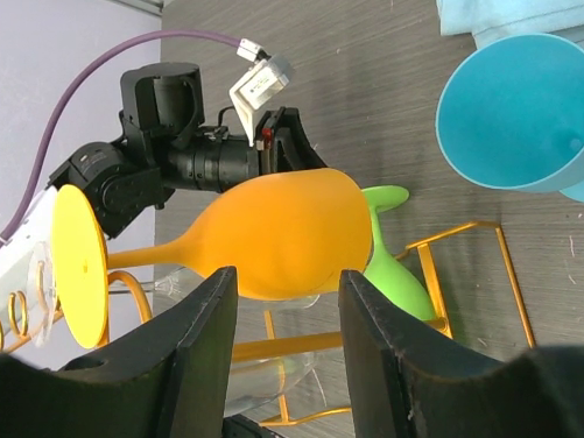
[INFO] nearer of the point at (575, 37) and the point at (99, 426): point at (99, 426)
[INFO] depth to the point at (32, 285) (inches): 14.8
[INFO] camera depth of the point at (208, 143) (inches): 17.3
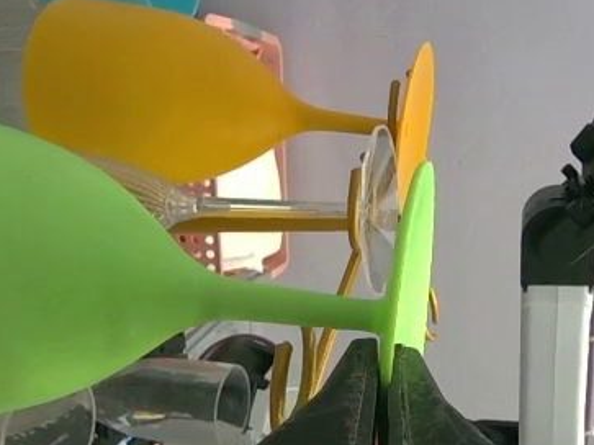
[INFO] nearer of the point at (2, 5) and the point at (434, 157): point at (2, 5)
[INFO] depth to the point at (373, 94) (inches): 32.5
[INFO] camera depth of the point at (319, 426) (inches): 3.5
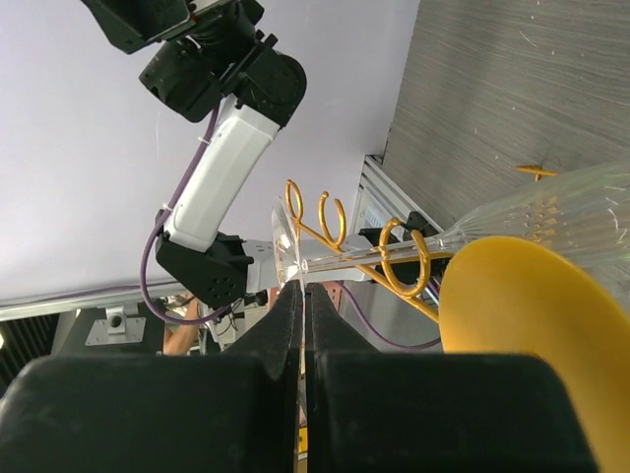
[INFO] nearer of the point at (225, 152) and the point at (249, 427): point at (249, 427)
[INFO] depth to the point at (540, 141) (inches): 18.0
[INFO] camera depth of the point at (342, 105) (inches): 30.4
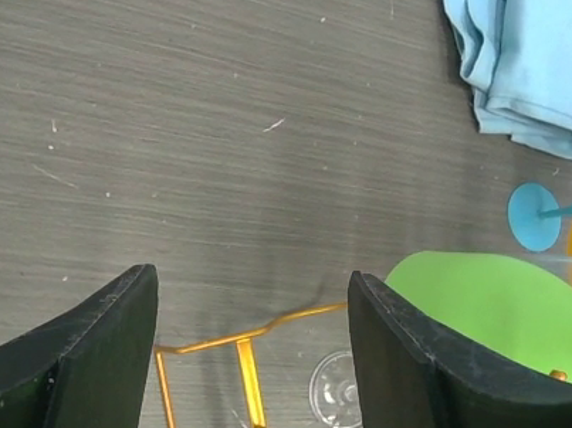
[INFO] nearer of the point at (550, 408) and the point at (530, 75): point at (550, 408)
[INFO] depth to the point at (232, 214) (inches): 18.6
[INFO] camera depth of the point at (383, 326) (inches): 4.2
